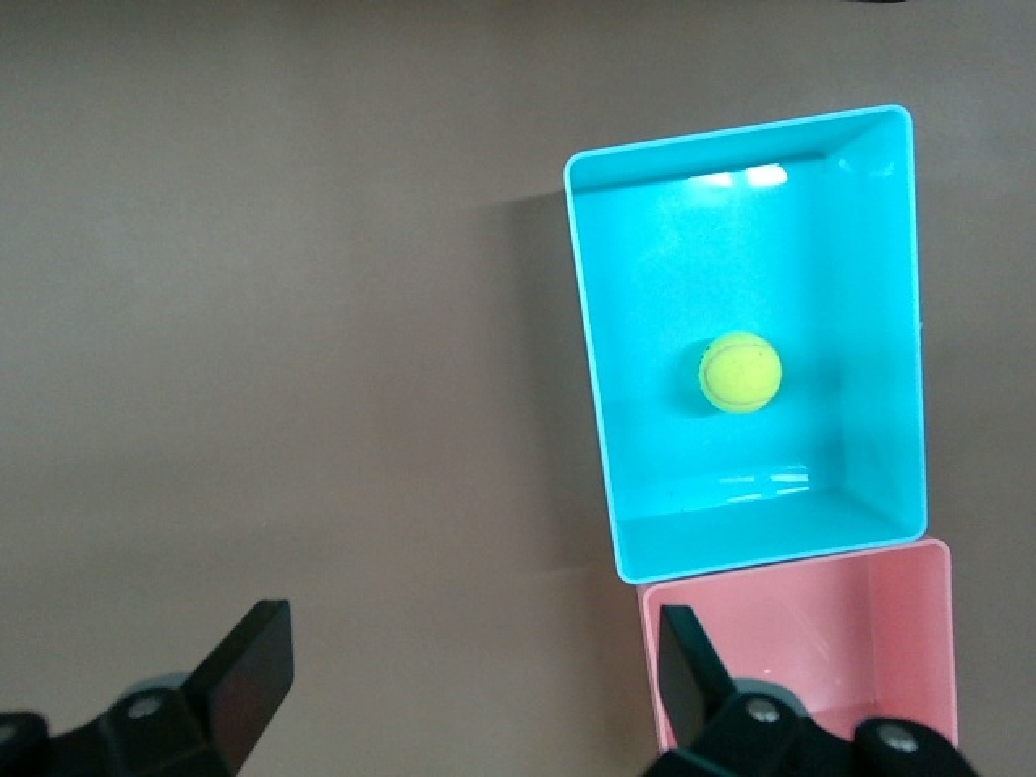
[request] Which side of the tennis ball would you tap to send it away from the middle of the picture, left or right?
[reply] Left.
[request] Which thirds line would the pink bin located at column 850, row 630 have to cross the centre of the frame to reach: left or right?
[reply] Left.
